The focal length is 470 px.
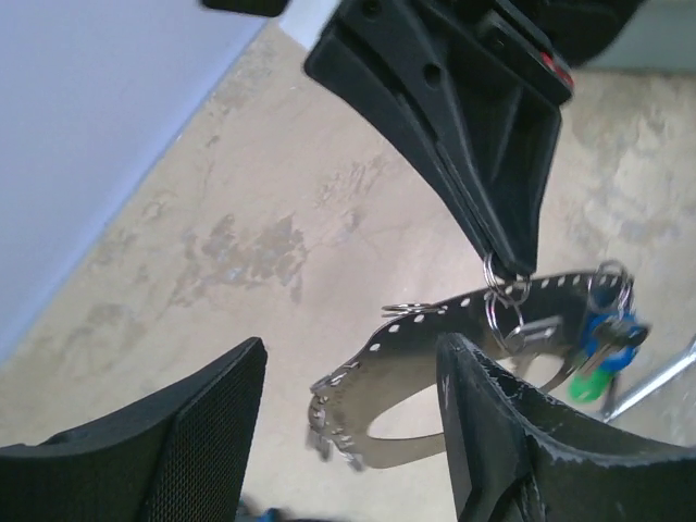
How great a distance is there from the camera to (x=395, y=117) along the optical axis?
0.186 metres

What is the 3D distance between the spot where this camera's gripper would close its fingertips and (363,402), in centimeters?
5.6

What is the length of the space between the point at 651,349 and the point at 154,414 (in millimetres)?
382

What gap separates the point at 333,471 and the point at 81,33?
602mm

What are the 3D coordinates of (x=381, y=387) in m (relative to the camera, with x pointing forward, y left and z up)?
(0.188, -0.014, -0.051)

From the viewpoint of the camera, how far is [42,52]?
0.581 metres

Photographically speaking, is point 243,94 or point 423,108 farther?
point 243,94

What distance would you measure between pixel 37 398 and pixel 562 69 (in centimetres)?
61.8

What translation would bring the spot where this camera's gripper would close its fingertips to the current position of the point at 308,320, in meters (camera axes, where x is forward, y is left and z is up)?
(0.325, 0.042, -0.034)

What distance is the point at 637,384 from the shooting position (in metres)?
0.338

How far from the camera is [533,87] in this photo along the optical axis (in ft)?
0.622

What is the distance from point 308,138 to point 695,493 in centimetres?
60.8

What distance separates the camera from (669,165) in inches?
16.45

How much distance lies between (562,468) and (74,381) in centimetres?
60.2

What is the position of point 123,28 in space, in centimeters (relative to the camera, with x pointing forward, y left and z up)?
(64.6, 30.0, 31.1)

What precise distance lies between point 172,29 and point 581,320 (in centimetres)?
72.2

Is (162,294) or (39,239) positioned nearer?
(162,294)

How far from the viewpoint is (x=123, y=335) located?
55.3 cm

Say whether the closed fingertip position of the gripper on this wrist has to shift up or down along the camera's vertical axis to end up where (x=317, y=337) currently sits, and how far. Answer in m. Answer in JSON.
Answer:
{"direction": "down", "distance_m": 0.049}

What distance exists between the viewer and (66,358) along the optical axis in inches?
22.31

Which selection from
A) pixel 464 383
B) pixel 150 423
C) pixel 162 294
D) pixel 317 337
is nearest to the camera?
pixel 150 423

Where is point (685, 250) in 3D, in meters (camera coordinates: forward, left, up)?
(0.375, -0.288, 0.009)

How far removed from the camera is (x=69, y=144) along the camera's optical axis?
24.97 inches

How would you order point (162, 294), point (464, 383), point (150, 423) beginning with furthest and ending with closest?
point (162, 294) → point (464, 383) → point (150, 423)

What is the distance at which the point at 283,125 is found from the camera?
64.3 centimetres

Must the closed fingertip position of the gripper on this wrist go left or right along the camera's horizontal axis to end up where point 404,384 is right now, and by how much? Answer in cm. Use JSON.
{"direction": "right", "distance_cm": 2.0}

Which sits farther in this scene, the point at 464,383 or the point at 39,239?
the point at 39,239
